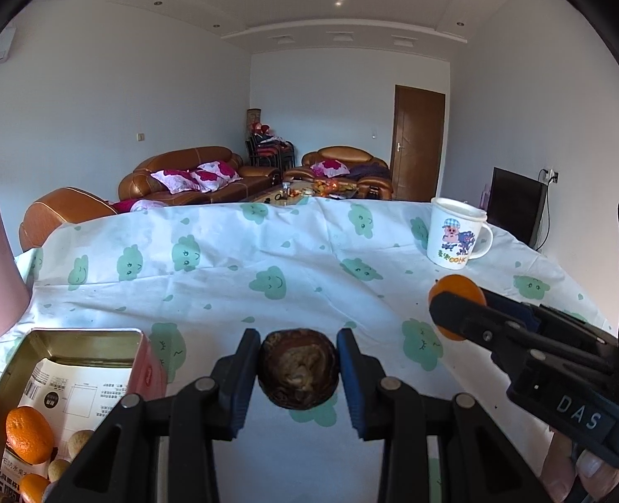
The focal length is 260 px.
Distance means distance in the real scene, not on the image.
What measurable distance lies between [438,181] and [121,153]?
4.607 m

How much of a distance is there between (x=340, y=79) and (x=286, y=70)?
0.995 meters

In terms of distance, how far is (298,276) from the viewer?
0.314 meters

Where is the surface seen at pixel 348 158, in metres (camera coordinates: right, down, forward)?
(0.599, -1.435, 3.729)

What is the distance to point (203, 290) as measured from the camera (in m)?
0.277

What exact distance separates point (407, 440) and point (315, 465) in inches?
4.18

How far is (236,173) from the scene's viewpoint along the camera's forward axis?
3.165 meters

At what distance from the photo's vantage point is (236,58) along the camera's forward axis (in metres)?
3.347

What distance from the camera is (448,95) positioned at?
128.80 inches

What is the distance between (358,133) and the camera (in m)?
3.921

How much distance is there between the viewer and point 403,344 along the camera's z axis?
212 mm

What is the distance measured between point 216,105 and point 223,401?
420.3 cm

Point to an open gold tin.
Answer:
(56, 345)

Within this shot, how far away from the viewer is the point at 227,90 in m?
3.417

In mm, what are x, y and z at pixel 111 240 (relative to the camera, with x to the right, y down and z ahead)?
(-306, -23, 307)

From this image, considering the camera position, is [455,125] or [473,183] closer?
[473,183]

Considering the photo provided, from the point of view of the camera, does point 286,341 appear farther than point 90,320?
No

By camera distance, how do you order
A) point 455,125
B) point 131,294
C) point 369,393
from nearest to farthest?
point 369,393, point 131,294, point 455,125
